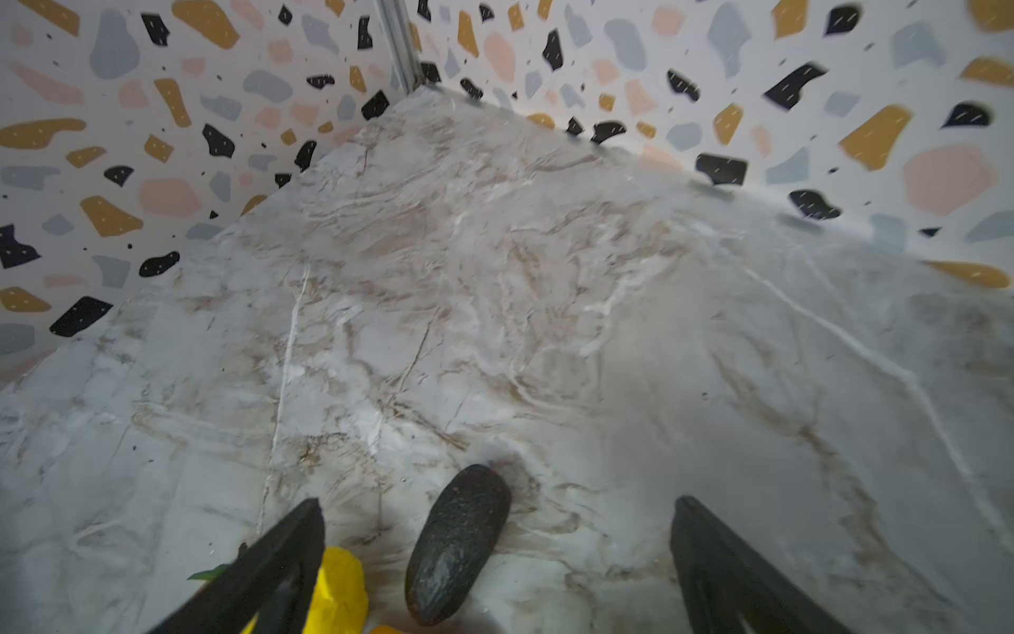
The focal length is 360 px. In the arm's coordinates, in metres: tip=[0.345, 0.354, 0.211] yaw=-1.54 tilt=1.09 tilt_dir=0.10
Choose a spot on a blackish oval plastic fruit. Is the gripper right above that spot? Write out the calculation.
Blackish oval plastic fruit: pixel (466, 518)
Going straight down, the gripper lands at: (529, 557)
Error right in the picture ≈ -0.037 m
Error up in the picture ≈ 0.019 m
Picture right, in the arm's axes = (cos(yaw), sin(yaw)) = (cos(-1.54), sin(-1.54)) = (0.031, -1.000)
Picture up, in the arm's axes = (-sin(yaw), cos(yaw)) = (1.000, 0.031)
Move = error right * picture right + error up * picture up = -0.037 * (0.031, -1.000) + 0.019 * (1.000, 0.031) = (0.018, 0.038) m
Goal = tip + move = (0.345, 0.354) + (0.018, 0.038) = (0.363, 0.392) m
Distance to move = sqrt(0.018^2 + 0.038^2) = 0.042 m
Lined up (within 0.02 m)? 0.042 >= 0.02, so no
